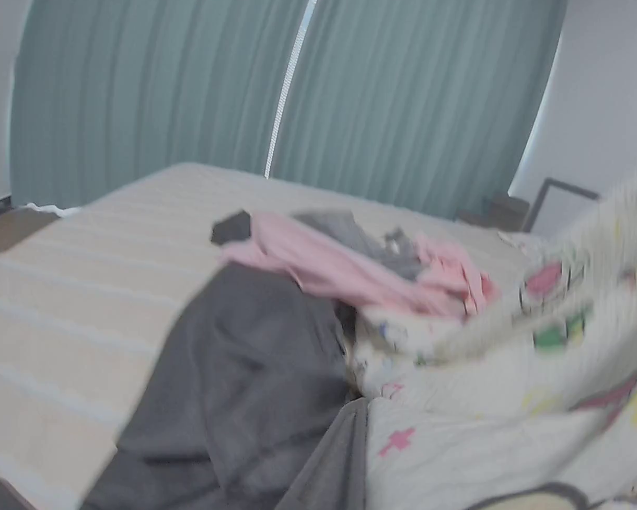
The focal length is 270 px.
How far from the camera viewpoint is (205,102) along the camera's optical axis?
4.037ft

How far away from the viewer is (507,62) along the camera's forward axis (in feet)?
4.070

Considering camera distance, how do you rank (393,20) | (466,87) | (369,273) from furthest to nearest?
(466,87) → (393,20) → (369,273)

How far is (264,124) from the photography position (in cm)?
131.1

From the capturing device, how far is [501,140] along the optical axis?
148.3 cm

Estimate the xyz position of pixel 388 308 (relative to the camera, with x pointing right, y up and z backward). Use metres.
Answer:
(0.066, -0.052, -0.251)

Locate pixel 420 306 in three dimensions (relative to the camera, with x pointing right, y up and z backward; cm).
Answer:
(10.7, -5.6, -27.0)

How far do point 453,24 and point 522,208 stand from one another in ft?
4.062

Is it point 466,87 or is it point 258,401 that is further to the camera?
point 466,87

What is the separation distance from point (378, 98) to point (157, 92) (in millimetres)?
1142

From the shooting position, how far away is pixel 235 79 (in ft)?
3.942

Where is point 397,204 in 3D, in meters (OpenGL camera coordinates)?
(0.476, 0.312, -1.587)

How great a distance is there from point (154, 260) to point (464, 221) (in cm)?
183.5

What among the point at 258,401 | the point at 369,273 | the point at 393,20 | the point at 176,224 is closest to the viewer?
the point at 258,401

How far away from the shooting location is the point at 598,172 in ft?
3.158

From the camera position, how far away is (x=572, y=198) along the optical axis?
43.90 inches

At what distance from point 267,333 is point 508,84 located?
2039 mm

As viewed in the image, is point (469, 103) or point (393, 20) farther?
point (469, 103)

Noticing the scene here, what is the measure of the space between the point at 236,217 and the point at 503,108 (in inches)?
72.15

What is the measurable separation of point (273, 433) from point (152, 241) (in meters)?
0.403

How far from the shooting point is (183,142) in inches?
51.17

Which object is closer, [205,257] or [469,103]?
[205,257]

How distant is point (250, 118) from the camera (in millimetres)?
1291
